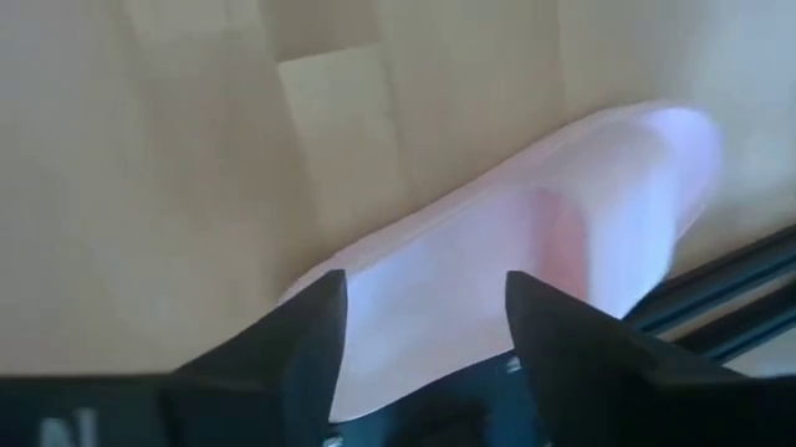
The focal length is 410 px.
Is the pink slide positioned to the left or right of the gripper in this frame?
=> right
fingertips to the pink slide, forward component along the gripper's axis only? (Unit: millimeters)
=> 84 mm
